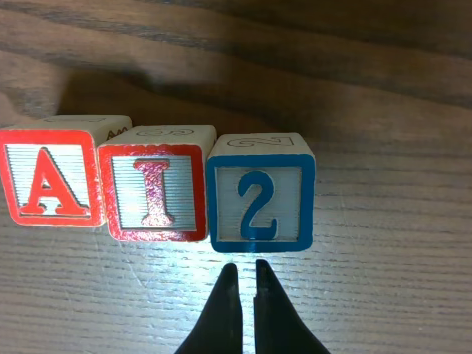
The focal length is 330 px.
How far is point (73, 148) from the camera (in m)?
0.09
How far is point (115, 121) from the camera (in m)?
0.10
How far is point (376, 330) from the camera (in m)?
0.14
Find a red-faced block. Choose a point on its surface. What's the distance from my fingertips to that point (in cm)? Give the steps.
Where the fingertips would meet: at (237, 291), depth ~ 9.5 cm
Red-faced block: at (153, 158), depth ~ 8.9 cm
Ahead = object depth - fingertip depth = 8.9 - 9.5 = -0.6 cm
Right of the fingertips ~ -2.3 cm
Down from the fingertips ~ -3.9 cm
Total distance = sqrt(ahead**2 + right**2 + down**2) = sqrt((-0.6)**2 + (-2.3)**2 + (-3.9)**2) = 4.6 cm
